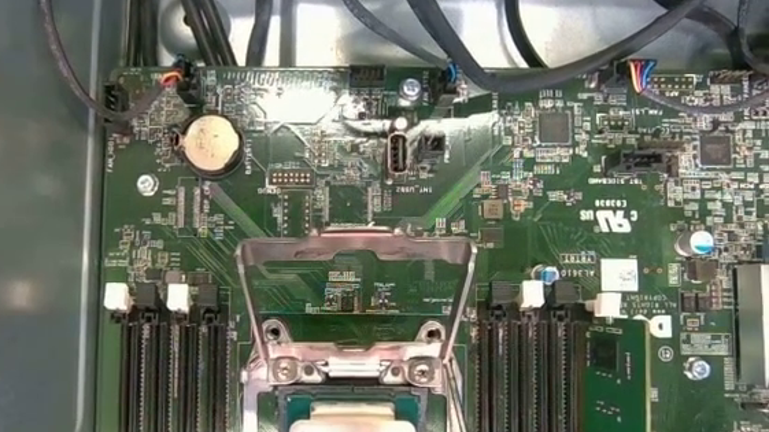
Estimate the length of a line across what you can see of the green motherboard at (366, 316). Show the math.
Actual span ≈ 21.8 cm
Edges: (103, 309), (738, 326)
Span in the image = √((738 - 103)² + (326 - 309)²) = 635 px
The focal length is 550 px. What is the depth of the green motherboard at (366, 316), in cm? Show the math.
Distance = focal length × actual span / span in the image = 550 × 21.8 / 635 = 18.9 cm
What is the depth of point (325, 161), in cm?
19.6
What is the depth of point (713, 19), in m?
0.19
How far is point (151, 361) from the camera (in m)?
0.19
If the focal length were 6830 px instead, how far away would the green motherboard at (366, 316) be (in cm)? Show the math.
Distance = focal length × actual span / span in the image = 6830 × 21.8 / 635 = 234.5 cm
